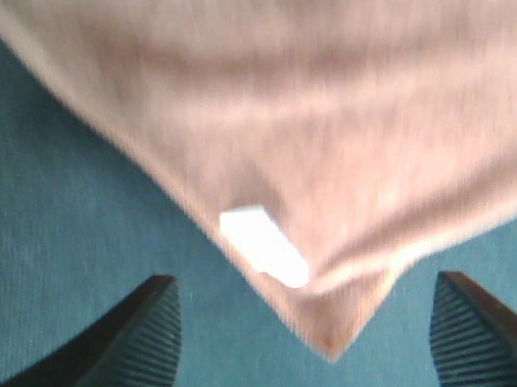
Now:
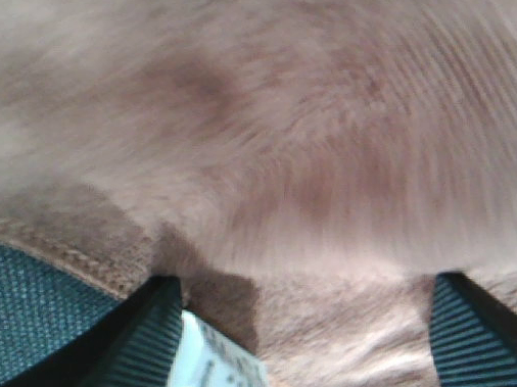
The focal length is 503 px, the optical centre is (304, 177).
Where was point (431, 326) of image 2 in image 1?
on the gripper
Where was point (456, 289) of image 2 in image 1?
on the gripper
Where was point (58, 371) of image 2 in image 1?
on the gripper
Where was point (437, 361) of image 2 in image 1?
on the gripper
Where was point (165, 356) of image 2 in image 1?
on the gripper
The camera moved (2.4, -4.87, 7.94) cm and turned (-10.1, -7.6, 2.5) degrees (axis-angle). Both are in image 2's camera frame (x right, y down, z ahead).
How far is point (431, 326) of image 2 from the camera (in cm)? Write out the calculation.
Match in image 1: it moves with the camera, so can't triangulate
Depth: about 12.2 cm
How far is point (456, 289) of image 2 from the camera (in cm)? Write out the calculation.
Match in image 1: it moves with the camera, so can't triangulate
Depth: about 10.6 cm
